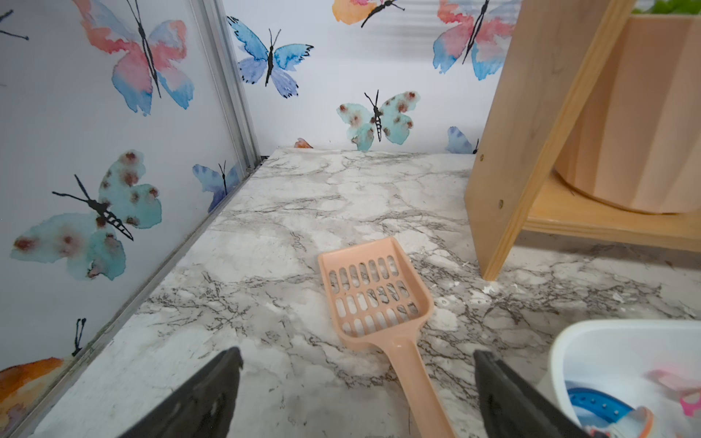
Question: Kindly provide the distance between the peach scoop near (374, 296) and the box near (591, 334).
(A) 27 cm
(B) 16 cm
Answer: (B)

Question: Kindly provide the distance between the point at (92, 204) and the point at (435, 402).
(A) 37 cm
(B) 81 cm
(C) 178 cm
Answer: (A)

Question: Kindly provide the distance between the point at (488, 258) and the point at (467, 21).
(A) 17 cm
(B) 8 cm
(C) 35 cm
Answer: (C)

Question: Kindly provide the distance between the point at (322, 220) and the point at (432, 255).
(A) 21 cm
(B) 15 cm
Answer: (B)

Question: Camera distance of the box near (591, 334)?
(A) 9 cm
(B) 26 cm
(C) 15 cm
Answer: (C)

